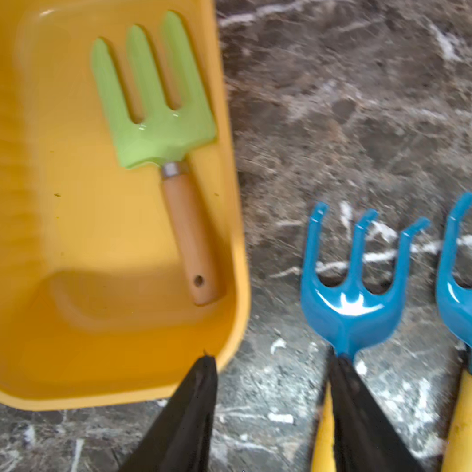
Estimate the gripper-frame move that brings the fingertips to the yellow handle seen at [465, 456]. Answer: 12.5 cm right / 13.6 cm down / 4.1 cm forward
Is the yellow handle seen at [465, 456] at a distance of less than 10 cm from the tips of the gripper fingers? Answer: Nope
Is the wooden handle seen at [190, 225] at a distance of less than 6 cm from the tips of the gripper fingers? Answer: Nope
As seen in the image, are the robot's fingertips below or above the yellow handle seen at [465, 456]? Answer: Above
